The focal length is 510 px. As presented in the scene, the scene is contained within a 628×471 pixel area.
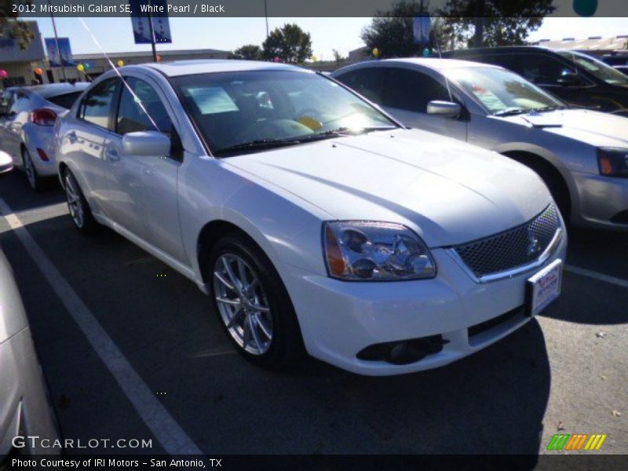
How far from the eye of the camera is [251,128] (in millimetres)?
3289

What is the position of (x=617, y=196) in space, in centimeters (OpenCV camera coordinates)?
(237, -30, 402)

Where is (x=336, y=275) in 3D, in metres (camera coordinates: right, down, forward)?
(0.10, 0.18, 2.27)

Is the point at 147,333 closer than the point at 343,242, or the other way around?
the point at 343,242

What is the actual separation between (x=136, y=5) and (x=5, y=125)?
4.29m

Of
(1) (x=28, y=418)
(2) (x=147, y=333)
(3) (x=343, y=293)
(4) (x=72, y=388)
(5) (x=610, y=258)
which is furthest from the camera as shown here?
(5) (x=610, y=258)

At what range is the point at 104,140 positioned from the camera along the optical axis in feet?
13.5

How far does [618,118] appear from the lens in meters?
5.01

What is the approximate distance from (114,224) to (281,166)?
2.08 meters

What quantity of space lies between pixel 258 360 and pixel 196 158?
122 cm

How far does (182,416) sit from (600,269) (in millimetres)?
3316

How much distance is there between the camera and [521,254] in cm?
252

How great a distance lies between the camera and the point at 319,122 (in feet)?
11.7

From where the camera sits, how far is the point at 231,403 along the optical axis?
262 centimetres

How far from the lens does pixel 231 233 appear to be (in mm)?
2793

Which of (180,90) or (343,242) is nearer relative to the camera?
(343,242)

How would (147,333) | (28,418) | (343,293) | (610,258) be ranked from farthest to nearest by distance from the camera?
(610,258) → (147,333) → (343,293) → (28,418)

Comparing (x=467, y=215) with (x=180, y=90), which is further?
(x=180, y=90)

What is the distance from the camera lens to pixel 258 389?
2.72m

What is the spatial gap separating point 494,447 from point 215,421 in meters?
1.30

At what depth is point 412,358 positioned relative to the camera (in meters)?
2.32

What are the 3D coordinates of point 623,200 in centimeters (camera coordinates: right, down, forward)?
(241, -27, 400)

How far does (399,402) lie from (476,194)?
1117 millimetres
